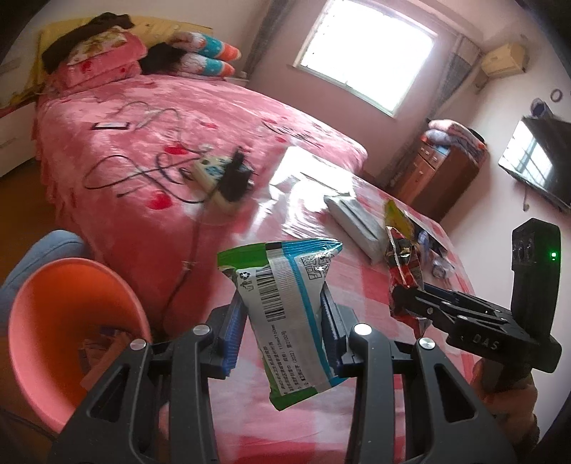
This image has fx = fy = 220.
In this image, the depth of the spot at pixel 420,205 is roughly 1473 millimeters.
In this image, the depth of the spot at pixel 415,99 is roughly 1841 millimeters.
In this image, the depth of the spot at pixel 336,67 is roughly 2125 millimeters.
